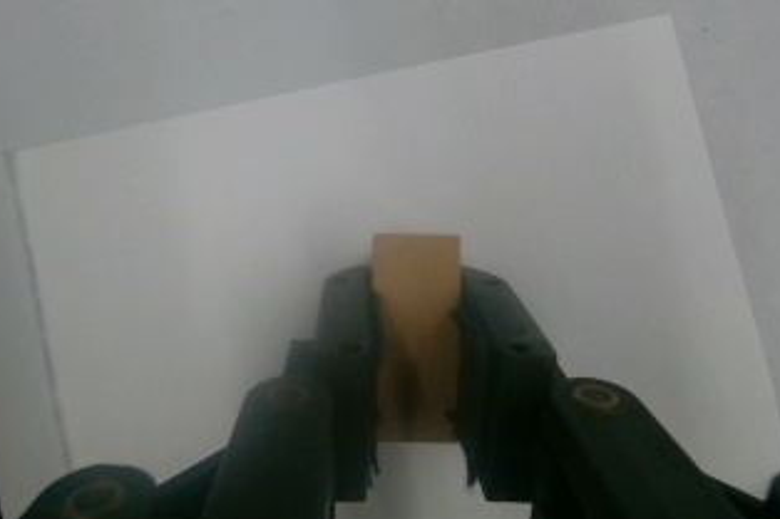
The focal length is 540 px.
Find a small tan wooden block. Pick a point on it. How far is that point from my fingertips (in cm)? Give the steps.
Where the fingertips would meet: pixel (409, 329), depth ≈ 11.2 cm
Small tan wooden block: pixel (416, 279), depth ≈ 9.0 cm
Ahead = object depth - fingertip depth = 9.0 - 11.2 = -2.2 cm
Right of the fingertips ≈ -0.1 cm
Down from the fingertips ≈ -1.0 cm
Total distance = sqrt(ahead^2 + right^2 + down^2) = sqrt((-2.2)^2 + (-0.1)^2 + (-1.0)^2) = 2.4 cm
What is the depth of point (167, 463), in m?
0.11
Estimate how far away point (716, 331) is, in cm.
11.7
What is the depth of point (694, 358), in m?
0.12
